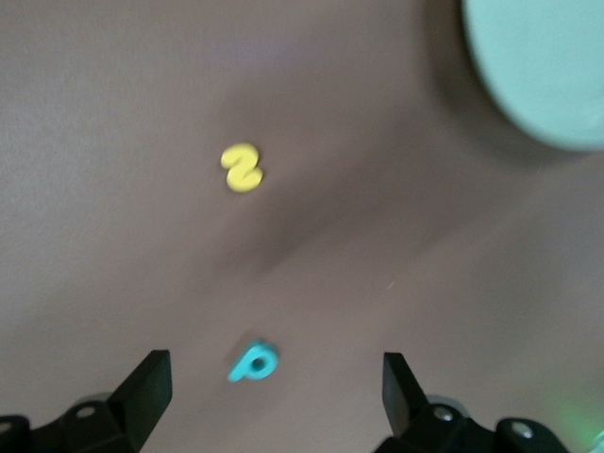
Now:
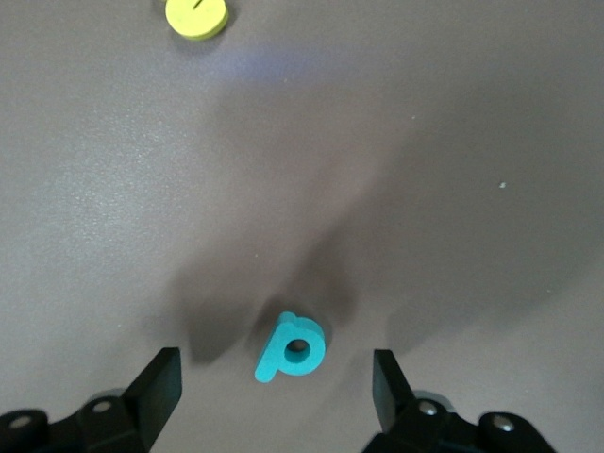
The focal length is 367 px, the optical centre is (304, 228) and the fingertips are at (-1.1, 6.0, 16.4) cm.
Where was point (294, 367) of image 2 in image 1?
[255, 374]
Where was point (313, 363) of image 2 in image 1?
[268, 371]
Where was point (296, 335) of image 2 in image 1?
[258, 356]
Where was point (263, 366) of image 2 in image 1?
[234, 372]
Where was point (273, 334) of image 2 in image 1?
[245, 354]
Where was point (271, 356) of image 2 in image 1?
[240, 366]
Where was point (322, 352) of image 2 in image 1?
[274, 365]
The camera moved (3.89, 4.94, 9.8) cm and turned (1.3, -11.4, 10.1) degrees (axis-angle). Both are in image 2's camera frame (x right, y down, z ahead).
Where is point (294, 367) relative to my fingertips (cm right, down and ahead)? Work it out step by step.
Same point in image 1: (255, 374)
Lens distortion: small
With the camera's turn undone = (255, 374) rotated by (-1.3, 11.4, -10.1) degrees = (355, 384)
Disparity in x = 355 − 294 = 61 px
Pixels from centre = 355 − 304 = 51 px
Depth = (focal length × move right − pixels from centre × move ahead) / disparity = (367 × 3.89 − 51 × 9.8) / 61 = (1427.63 − 499.8) / 61 = 927.83 / 61 = 15.2 cm
Right of the camera = (x − centre x) × depth / focal length = (294 − 304) × 15.2 / 367 = -0.4 cm
Down from the camera = (y − centre y) × depth / focal length = (367 − 228) × 15.2 / 367 = 5.8 cm
From the fingertips = (right, down, depth) − fingertips = (-0.4, 5.8, 15.2) − (-1.1, 6.0, 16.4) = (0.7, -0.2, -1.2) cm
If I closed now, would that point be between the fingertips? yes
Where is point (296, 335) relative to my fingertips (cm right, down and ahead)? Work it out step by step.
Same point in image 1: (258, 356)
Lens distortion: small
With the camera's turn undone = (258, 356) rotated by (-1.3, 11.4, -10.1) degrees = (355, 365)
Disparity in x = 355 − 296 = 59 px
Pixels from centre = 355 − 304 = 51 px
Depth = (focal length × move right − pixels from centre × move ahead) / disparity = (367 × 3.89 − 51 × 9.8) / 59 = (1427.63 − 499.8) / 59 = 927.83 / 59 = 15.7 cm
Right of the camera = (x − centre x) × depth / focal length = (296 − 304) × 15.7 / 367 = -0.3 cm
Down from the camera = (y − centre y) × depth / focal length = (335 − 228) × 15.7 / 367 = 4.6 cm
From the fingertips = (right, down, depth) − fingertips = (-0.3, 4.6, 15.7) − (-1.1, 6.0, 16.4) = (0.8, -1.4, -0.7) cm
If I closed now, would that point be between the fingertips? maybe
